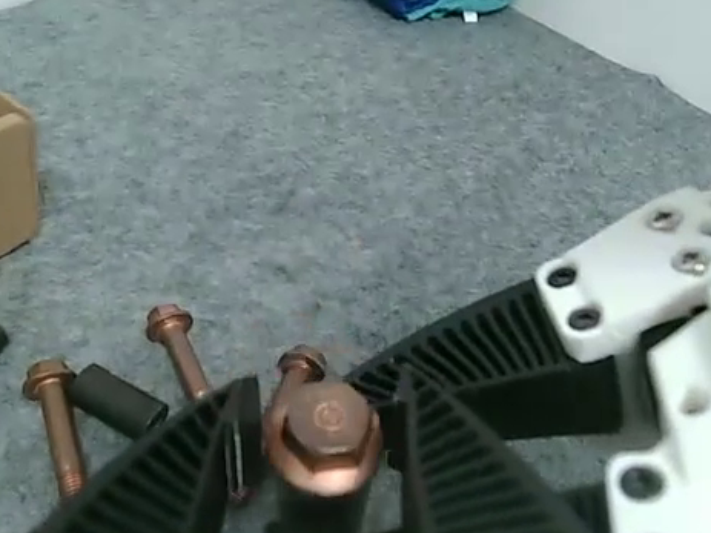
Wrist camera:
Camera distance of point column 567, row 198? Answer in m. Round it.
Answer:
0.38 m
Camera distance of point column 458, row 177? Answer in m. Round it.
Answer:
0.38 m
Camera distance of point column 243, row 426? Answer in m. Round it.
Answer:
0.12 m
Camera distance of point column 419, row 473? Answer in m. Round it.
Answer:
0.10 m
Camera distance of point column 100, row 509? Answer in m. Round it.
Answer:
0.09 m
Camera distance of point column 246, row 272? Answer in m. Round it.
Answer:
0.29 m
